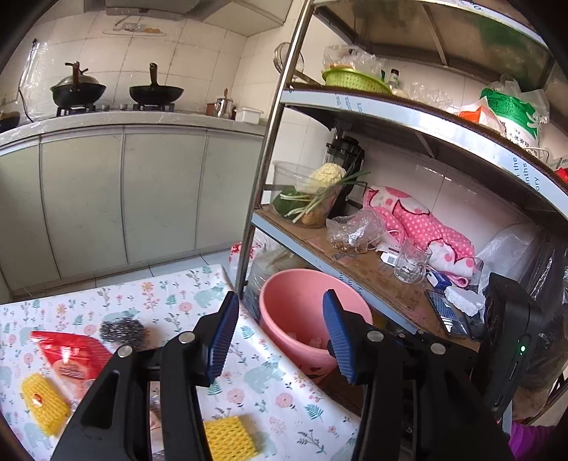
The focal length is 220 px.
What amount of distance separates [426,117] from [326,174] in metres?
0.339

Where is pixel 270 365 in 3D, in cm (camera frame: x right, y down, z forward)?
(-1.7, 17.2, 27.0)

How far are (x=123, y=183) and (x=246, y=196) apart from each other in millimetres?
694

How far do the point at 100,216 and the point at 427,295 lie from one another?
3.889 feet

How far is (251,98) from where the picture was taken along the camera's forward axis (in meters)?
1.181

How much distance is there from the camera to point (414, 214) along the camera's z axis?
0.603 meters

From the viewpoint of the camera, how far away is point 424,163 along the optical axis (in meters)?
0.623

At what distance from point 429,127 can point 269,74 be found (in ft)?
3.780

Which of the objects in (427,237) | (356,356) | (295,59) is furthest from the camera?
(427,237)

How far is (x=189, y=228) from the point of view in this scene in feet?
3.537

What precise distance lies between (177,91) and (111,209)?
666mm

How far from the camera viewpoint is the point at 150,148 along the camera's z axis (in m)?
0.732

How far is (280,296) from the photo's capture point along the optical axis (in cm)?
46.7

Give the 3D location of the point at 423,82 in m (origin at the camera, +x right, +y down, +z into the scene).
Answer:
(0.526, -0.596, 0.524)

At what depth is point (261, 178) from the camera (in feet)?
2.136

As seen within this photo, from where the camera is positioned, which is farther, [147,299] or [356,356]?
[147,299]

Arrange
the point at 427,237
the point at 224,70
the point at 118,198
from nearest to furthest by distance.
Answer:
the point at 427,237 < the point at 118,198 < the point at 224,70

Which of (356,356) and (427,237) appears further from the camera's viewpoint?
(427,237)

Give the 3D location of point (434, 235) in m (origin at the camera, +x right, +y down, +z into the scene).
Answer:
(0.471, -0.018, 0.563)

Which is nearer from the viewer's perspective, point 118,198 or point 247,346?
point 247,346

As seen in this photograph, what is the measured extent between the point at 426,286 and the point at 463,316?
0.143 metres

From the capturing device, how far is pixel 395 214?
2.161 feet

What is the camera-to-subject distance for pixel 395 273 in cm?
49.3
